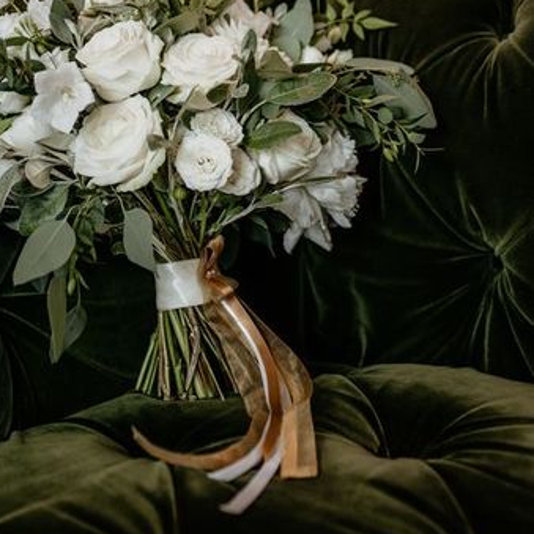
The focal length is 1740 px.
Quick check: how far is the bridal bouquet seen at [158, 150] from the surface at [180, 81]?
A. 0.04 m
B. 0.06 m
B
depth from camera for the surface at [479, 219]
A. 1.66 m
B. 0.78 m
A
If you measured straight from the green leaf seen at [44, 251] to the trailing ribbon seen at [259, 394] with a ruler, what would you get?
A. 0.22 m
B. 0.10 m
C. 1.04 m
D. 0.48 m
A
